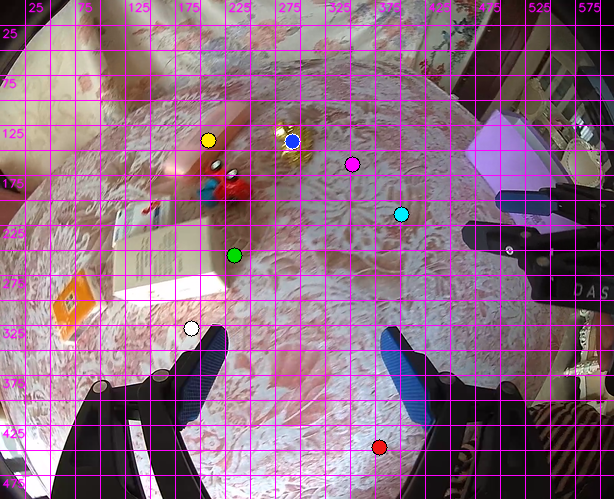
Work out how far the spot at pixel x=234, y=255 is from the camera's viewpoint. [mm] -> 221
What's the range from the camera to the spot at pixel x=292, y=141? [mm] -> 253
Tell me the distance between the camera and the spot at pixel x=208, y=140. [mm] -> 238
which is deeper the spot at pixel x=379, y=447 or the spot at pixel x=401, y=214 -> spot at pixel x=401, y=214
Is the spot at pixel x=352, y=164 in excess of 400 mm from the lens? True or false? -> false
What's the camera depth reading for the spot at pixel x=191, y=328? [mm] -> 195
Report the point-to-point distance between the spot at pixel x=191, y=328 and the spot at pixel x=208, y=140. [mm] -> 212
